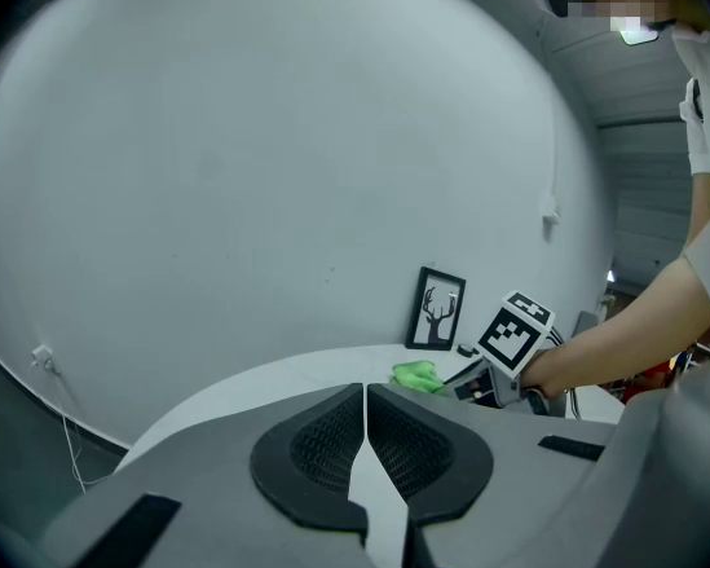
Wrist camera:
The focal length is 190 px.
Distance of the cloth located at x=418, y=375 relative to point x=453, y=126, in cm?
60.1 centimetres
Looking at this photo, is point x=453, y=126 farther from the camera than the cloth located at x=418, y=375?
Yes
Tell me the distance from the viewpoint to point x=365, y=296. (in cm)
44.2 centimetres
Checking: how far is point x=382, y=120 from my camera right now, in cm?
36.6 centimetres
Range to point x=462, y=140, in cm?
41.9 centimetres
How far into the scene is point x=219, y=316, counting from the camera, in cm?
36.1 centimetres
